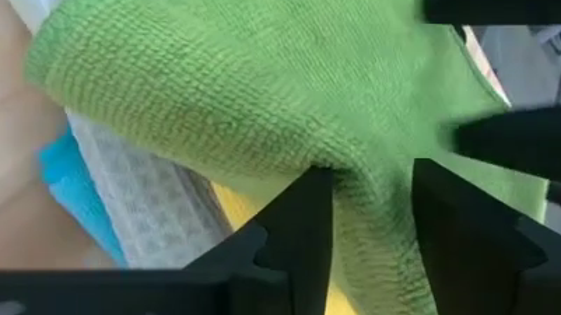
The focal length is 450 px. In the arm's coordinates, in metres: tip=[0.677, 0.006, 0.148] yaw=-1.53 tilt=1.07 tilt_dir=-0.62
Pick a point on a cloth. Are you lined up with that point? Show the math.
Cloth: at (365, 230)
Going straight down, the gripper lands at: (370, 180)
Error right in the image ≈ 0.003 m
Error up in the image ≈ -0.011 m
Image right, in the arm's axes = (cos(yaw), sin(yaw)) = (cos(-1.53), sin(-1.53)) = (0.041, -0.999)
Image up, in the arm's axes = (-sin(yaw), cos(yaw)) = (0.999, 0.041)
Move = error right × image right + error up × image up = 0.003 × (0.041, -0.999) + (-0.011) × (0.999, 0.041) = (-0.011, -0.003) m
New position = tip + move = (0.677, 0.006) + (-0.011, -0.003) = (0.666, 0.003) m
Length of the move = √((-0.011)² + (-0.003)²) = 0.011 m
Lined up (within 0.02 m)? 0.011 < 0.02, so yes
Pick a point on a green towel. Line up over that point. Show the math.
Green towel: at (295, 84)
Going straight down, the gripper lands at: (370, 180)
Error right in the image ≈ -0.016 m
Error up in the image ≈ 0.023 m
Image right, in the arm's axes = (cos(yaw), sin(yaw)) = (cos(-1.53), sin(-1.53)) = (0.041, -0.999)
Image up, in the arm's axes = (-sin(yaw), cos(yaw)) = (0.999, 0.041)
Move = error right × image right + error up × image up = -0.016 × (0.041, -0.999) + 0.023 × (0.999, 0.041) = (0.022, 0.017) m
New position = tip + move = (0.677, 0.006) + (0.022, 0.017) = (0.699, 0.023) m
Length of the move = √(0.022² + 0.017²) = 0.028 m
Lined up to begin with (within 0.02 m)? 0.028 ≥ 0.02, so no
